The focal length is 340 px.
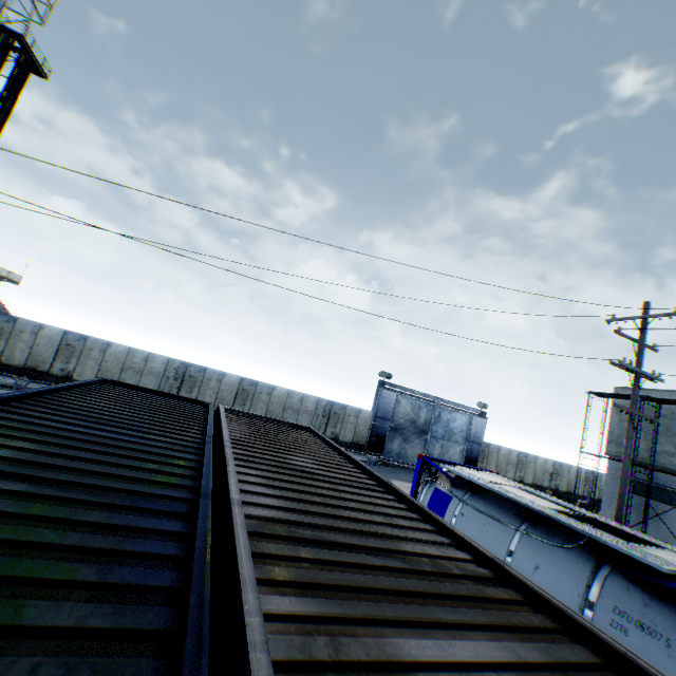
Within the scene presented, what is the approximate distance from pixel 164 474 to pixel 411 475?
24028mm

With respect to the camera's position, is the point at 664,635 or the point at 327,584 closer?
the point at 327,584

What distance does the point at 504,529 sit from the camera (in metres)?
7.08

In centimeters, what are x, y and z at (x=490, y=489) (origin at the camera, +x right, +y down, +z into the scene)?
(344, 342, 762)

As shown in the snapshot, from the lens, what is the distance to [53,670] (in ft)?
3.88

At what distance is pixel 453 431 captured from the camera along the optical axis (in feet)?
99.7

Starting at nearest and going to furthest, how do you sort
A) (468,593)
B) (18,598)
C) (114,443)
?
(18,598)
(468,593)
(114,443)

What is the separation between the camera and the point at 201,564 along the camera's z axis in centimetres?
183

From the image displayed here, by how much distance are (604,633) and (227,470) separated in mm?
3283

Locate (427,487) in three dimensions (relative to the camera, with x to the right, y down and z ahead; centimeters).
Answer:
(253, 423, 956)

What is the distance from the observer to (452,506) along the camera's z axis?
27.8ft

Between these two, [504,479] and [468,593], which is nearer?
[468,593]

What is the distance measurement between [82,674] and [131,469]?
7.47 ft

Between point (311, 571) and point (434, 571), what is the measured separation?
117 cm

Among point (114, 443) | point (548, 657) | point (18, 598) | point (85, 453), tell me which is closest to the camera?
point (18, 598)

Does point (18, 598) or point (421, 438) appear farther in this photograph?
point (421, 438)

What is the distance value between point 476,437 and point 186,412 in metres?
30.0

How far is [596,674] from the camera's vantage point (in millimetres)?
2045

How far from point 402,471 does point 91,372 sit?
22277 millimetres

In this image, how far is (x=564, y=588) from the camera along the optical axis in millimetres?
5668

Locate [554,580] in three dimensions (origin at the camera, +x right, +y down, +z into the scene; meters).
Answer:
(3.74, 4.20, 5.86)

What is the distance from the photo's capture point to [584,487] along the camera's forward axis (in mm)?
36000

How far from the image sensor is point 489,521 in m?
7.46
